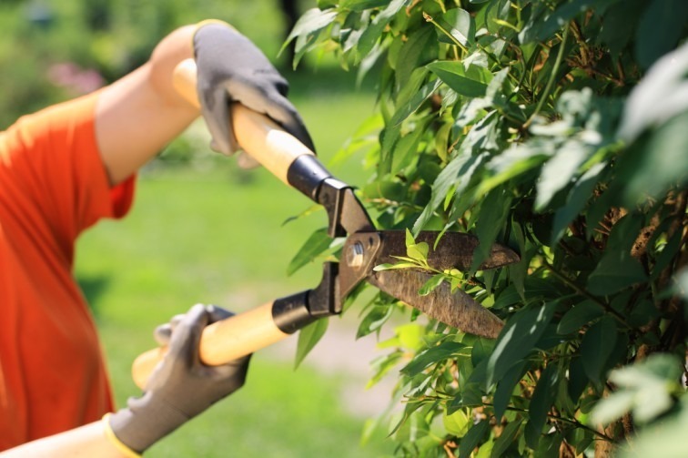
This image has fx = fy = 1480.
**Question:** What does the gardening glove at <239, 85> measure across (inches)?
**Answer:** That'd be about 4.0 in.

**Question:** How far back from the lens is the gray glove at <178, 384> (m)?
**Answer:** Roughly 1.753 m from the viewpoint.

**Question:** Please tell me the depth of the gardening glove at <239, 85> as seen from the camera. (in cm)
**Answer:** 173.6 cm, roughly.

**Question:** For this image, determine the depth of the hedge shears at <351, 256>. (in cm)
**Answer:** 153.2 cm.

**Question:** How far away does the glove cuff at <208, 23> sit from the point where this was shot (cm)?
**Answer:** Approximately 189.8 cm.

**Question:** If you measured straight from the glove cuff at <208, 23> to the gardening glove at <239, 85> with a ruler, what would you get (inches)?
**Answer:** 7.7 in

